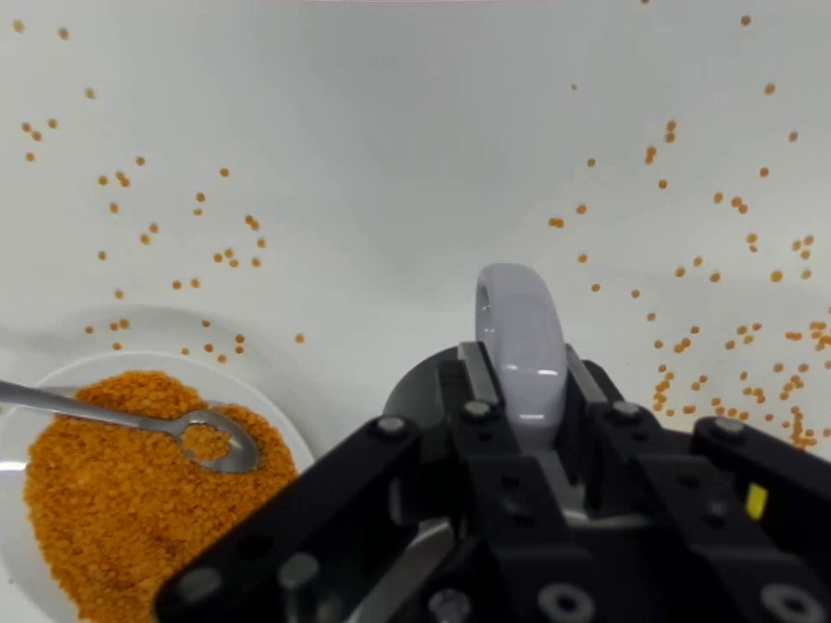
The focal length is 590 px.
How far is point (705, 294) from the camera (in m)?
0.306
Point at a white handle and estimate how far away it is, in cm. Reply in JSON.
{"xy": [518, 330], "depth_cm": 15.0}
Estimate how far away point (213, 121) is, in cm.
29.3
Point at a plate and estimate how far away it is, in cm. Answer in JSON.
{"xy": [222, 388], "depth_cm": 31.3}
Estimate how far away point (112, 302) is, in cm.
31.4
